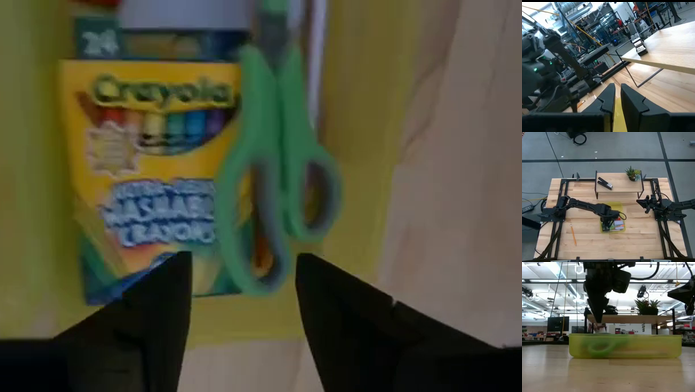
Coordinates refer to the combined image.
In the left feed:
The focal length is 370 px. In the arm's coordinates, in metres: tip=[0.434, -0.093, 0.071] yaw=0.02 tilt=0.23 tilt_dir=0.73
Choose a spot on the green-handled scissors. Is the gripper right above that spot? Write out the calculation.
Green-handled scissors: at (276, 196)
Going straight down, the gripper lands at: (221, 233)
Gap right in the picture ~ 0.024 m
Gap up in the picture ~ 0.016 m
Picture right, in the arm's axes = (cos(yaw), sin(yaw)) = (cos(0.02), sin(0.02)) = (1.000, 0.020)
Picture up, in the arm's axes = (-sin(yaw), cos(yaw)) = (-0.020, 1.000)
Move = gap right * picture right + gap up * picture up = 0.024 * (1.000, 0.020) + 0.016 * (-0.020, 1.000) = (0.024, 0.016) m
Goal = tip + move = (0.434, -0.093) + (0.024, 0.016) = (0.458, -0.077) m
Distance to move = sqrt(0.024**2 + 0.016**2) = 0.029 m
Lined up (within 0.02 m)? 0.029 >= 0.02, so no
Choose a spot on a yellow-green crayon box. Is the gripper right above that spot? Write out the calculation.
Yellow-green crayon box: at (152, 171)
Going straight down, the gripper lands at: (221, 233)
Gap right in the picture ~ -0.027 m
Gap up in the picture ~ 0.027 m
Picture right, in the arm's axes = (cos(yaw), sin(yaw)) = (cos(0.02), sin(0.02)) = (1.000, 0.020)
Picture up, in the arm's axes = (-sin(yaw), cos(yaw)) = (-0.020, 1.000)
Move = gap right * picture right + gap up * picture up = -0.027 * (1.000, 0.020) + 0.027 * (-0.020, 1.000) = (-0.028, 0.026) m
Goal = tip + move = (0.434, -0.093) + (-0.028, 0.026) = (0.406, -0.067) m
Distance to move = sqrt((-0.028)**2 + 0.026**2) = 0.038 m
Lined up (within 0.02 m)? 0.038 >= 0.02, so no
